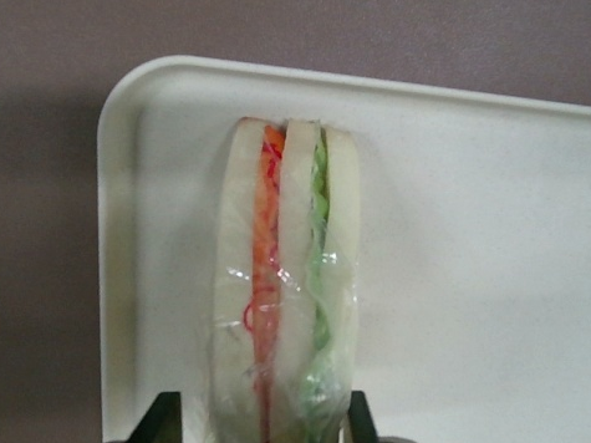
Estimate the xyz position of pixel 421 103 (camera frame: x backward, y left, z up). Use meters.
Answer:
(-0.196, -0.052, 0.048)

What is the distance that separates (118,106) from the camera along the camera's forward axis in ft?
0.634

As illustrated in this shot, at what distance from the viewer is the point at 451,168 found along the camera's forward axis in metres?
0.203

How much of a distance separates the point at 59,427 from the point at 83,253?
0.093 metres

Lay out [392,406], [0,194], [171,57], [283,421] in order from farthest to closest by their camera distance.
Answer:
1. [392,406]
2. [0,194]
3. [171,57]
4. [283,421]

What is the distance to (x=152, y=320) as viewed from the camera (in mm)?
222

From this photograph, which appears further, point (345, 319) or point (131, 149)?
point (131, 149)

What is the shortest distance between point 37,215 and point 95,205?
0.082 ft

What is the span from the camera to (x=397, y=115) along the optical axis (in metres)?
0.198

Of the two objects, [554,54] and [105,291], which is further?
[105,291]

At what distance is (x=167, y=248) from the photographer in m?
0.213

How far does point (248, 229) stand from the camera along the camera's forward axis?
0.490 feet

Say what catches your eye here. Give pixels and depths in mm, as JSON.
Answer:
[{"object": "upright sandwich", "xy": [286, 290], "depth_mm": 143}]

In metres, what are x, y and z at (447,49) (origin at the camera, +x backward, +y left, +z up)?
(-0.191, -0.061, 0.069)

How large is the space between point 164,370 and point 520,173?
0.184 meters

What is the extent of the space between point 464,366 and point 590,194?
3.88 inches

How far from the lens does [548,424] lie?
0.237m

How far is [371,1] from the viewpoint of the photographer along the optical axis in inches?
7.35
